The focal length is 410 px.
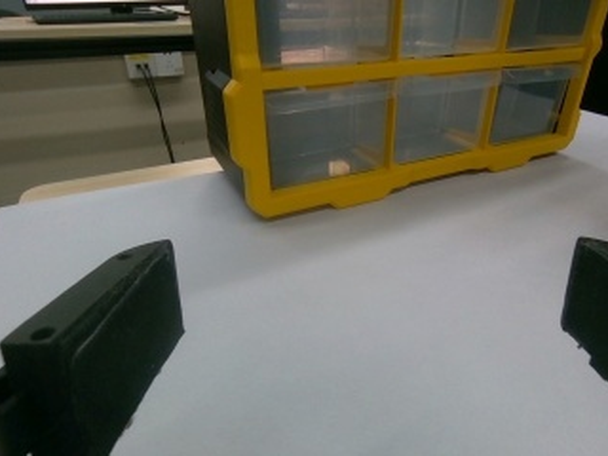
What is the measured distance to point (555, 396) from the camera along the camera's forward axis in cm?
19.5

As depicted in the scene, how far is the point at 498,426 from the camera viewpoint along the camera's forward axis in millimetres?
183

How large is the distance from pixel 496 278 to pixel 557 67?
274 millimetres

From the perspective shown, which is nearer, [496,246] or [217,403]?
[217,403]

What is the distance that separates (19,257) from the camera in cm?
32.3

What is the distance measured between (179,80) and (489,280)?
1.359 m

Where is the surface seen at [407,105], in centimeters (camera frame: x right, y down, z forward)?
(9.3, -11.0, 36.5)

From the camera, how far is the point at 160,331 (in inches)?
3.45

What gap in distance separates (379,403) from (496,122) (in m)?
0.342

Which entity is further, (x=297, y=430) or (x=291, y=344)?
(x=291, y=344)

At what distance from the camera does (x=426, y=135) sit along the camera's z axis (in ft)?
1.283

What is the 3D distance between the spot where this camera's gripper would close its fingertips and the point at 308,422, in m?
0.115

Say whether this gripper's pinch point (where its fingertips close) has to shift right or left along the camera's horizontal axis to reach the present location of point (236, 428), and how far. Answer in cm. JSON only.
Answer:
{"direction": "left", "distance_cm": 4.8}

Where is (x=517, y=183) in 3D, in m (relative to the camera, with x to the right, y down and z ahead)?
(0.219, -0.046, 0.409)

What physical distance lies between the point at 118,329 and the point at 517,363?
21.0cm

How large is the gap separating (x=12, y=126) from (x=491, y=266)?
4.719 feet

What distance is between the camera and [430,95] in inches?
14.59

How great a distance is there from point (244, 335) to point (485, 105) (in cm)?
32.7

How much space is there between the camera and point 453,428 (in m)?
0.183

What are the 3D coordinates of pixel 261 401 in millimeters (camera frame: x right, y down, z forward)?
(-20, 84, 202)

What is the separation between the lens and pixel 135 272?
82mm

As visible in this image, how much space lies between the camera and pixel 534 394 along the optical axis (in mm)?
197

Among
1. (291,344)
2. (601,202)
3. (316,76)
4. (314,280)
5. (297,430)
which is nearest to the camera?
(297,430)

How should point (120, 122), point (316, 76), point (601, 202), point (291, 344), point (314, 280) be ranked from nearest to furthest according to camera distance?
point (291, 344) → point (314, 280) → point (316, 76) → point (601, 202) → point (120, 122)

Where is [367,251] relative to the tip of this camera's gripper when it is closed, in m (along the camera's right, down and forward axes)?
(0.031, 0.010, 0.197)

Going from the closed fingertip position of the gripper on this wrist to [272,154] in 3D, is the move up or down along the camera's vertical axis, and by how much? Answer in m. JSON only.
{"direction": "up", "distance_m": 0.066}

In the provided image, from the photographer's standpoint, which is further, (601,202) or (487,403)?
(601,202)
